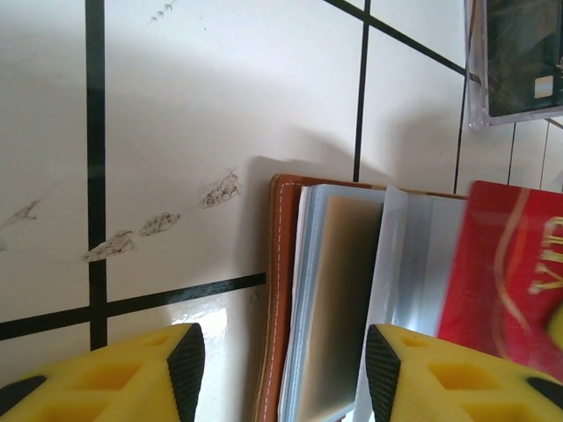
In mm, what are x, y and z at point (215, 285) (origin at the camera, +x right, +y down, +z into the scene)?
(-20, 22, 107)

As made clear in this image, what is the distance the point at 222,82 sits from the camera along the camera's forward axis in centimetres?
10.1

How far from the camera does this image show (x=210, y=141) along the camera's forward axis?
0.101 metres

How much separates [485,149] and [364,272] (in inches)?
6.27

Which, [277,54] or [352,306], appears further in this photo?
[352,306]

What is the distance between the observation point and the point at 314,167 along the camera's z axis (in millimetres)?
130

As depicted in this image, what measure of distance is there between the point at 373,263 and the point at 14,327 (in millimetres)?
118

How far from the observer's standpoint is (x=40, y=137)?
74 millimetres

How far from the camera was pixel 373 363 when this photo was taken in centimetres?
8.7

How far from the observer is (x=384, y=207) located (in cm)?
13.9

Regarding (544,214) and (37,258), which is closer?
(37,258)

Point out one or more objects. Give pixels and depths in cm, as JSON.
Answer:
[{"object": "red card", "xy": [509, 264], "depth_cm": 12.6}]

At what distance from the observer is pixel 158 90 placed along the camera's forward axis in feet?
0.292

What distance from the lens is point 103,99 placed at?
0.081 meters

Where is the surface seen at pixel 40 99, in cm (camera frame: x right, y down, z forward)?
(-5.1, -2.4, 7.3)

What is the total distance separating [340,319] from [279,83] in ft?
0.289

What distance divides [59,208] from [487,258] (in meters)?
0.138
